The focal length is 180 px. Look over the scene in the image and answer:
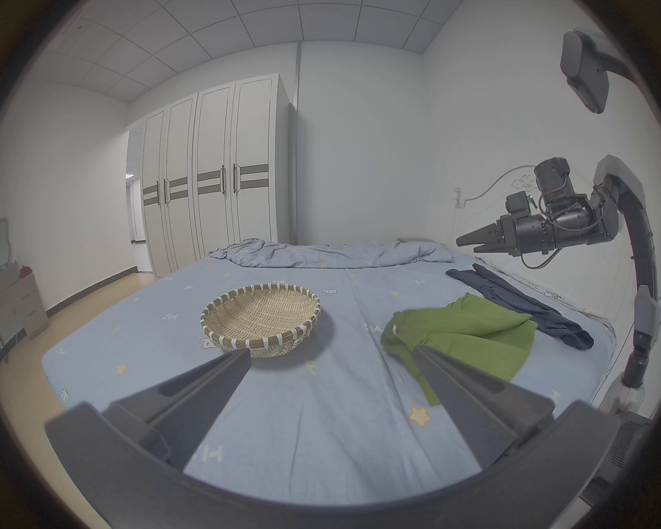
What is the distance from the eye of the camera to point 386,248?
106.7cm

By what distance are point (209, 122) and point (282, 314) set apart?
1750 mm

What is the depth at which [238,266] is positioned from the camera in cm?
92.8

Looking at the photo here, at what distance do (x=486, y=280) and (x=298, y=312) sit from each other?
842 millimetres

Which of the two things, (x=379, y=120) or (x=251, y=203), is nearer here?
(x=251, y=203)

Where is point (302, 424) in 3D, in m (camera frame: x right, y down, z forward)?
(-0.041, 0.235, 0.204)

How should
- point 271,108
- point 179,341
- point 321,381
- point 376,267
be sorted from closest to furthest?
point 321,381, point 179,341, point 376,267, point 271,108

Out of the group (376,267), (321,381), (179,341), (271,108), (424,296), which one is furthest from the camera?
(271,108)

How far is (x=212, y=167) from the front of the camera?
3.981 feet

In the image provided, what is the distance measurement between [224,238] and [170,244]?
26.29 inches

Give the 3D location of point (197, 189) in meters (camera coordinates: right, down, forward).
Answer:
(-1.163, -0.656, 1.259)

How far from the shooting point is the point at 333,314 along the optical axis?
0.503m

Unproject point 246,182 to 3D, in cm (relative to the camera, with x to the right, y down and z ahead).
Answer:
(-67.5, -66.0, 127.1)

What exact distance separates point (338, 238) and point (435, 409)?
1.805 metres

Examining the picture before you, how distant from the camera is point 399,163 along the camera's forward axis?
1.697 metres

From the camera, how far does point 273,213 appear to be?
4.456 ft

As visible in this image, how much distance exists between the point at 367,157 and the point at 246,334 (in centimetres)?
191.8

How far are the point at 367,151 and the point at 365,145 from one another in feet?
0.206

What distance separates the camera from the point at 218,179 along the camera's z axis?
1.247 m

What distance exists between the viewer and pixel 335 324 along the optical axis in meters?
0.455

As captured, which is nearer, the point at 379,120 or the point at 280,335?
the point at 280,335

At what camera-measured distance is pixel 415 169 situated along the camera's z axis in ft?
5.634

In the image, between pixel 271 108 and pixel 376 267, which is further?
pixel 271 108
